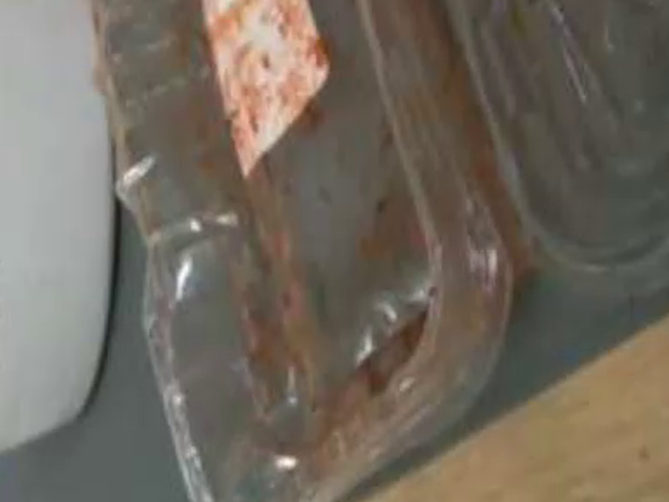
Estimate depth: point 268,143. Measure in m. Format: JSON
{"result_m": 0.197}
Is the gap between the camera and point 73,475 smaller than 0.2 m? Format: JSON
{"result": false}
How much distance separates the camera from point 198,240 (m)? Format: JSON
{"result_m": 0.200}
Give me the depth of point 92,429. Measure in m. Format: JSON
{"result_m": 0.349}
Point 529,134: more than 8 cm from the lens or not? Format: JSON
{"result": true}
